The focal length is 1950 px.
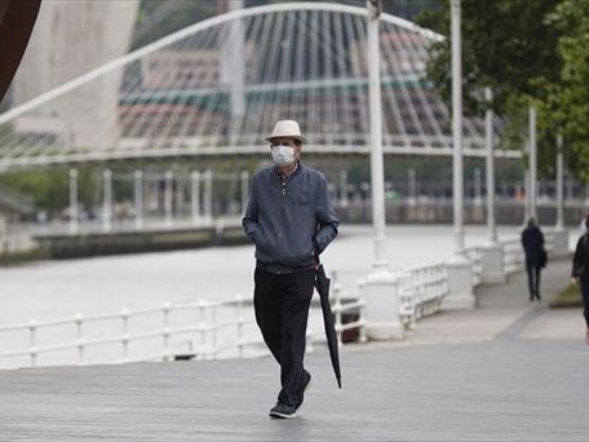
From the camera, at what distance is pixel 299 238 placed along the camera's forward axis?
13.2 meters

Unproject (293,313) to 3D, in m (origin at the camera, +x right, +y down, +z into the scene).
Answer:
(0.00, 0.63, 13.23)

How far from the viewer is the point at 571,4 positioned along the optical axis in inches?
1512

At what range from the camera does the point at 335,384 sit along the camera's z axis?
53.3 feet

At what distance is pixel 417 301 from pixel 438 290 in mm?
4311

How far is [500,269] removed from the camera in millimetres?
52311

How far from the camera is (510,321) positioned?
3371cm

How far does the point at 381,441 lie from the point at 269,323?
70.2 inches

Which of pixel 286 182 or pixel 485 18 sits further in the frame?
pixel 485 18

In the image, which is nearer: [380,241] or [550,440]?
[550,440]

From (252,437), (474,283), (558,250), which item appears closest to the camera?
(252,437)

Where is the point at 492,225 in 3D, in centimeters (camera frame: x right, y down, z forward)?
(551, 13, 5434)

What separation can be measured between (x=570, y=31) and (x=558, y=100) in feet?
6.25

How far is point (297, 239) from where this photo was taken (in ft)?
43.1

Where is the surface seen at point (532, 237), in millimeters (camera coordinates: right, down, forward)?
(5268, 357, 43216)

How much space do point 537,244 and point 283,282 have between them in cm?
2973

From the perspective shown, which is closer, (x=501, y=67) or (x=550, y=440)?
(x=550, y=440)

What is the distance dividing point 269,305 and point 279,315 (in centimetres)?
14

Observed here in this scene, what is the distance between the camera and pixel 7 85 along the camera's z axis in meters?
12.9

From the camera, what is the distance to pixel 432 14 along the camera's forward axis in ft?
168

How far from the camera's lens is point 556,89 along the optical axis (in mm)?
41624

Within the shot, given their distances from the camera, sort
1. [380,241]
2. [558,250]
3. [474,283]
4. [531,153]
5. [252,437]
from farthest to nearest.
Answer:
[558,250], [531,153], [474,283], [380,241], [252,437]

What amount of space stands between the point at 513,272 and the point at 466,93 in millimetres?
10412
